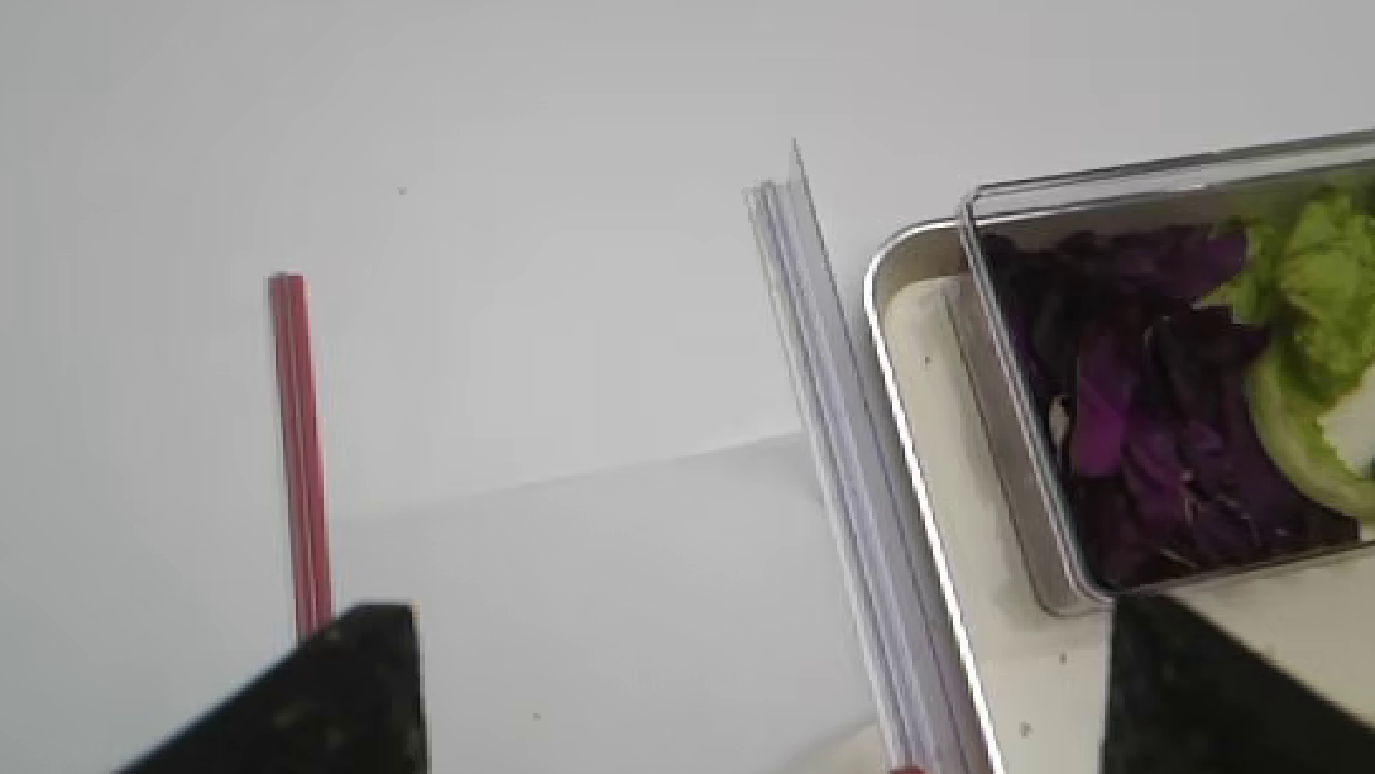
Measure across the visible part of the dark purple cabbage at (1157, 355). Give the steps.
Physical size ~ 11.5 cm
Endpoints: (1117, 237), (1229, 565)
Apparent size = sqrt((1229 - 1117)**2 + (565 - 237)**2) = 347 px
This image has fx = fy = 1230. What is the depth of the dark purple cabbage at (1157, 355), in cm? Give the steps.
Distance = focal length * physical size / apparent size = 1230 * 11.5 / 347 = 40.8 cm
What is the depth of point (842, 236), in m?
0.436
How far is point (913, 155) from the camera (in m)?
0.451
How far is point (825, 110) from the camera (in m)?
0.455
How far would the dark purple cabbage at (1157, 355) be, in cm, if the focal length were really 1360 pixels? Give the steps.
Distance = focal length * physical size / apparent size = 1360 * 11.5 / 347 = 45.1 cm
